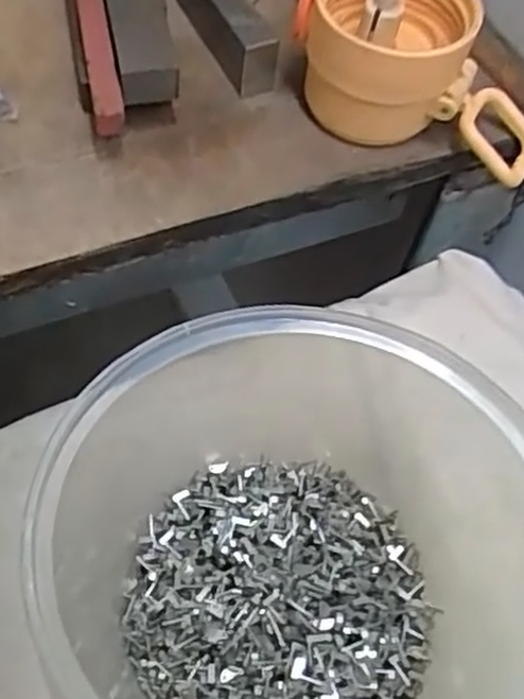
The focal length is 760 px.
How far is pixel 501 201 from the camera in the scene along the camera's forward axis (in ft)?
1.258

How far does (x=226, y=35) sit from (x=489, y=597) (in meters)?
0.255

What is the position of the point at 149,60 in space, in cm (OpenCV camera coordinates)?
(-4.6, -11.5, 31.1)

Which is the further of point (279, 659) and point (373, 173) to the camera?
point (373, 173)

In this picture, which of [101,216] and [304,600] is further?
[101,216]

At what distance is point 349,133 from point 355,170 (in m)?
0.017

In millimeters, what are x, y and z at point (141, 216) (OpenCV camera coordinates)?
(-49, -53, 308)

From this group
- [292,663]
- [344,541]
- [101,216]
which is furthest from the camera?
[101,216]

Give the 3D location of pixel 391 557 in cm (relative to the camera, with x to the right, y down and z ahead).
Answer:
(4.3, 7.0, 25.6)

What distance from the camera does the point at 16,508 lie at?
261 millimetres

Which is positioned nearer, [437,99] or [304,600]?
[304,600]

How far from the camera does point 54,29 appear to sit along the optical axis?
372 mm

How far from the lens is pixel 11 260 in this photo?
28.6cm

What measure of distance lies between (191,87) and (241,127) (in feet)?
0.125

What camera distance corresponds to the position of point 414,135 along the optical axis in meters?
0.340

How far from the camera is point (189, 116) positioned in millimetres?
343

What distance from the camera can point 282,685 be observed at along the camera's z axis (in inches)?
8.98

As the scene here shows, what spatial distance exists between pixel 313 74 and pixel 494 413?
0.586 ft

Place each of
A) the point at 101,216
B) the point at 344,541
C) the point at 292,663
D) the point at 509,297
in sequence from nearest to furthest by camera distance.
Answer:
1. the point at 292,663
2. the point at 344,541
3. the point at 101,216
4. the point at 509,297

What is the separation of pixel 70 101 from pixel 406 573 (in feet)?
0.808

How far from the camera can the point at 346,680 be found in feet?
0.743

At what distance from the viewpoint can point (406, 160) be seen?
33.8 cm

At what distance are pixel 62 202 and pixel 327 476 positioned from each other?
154 millimetres
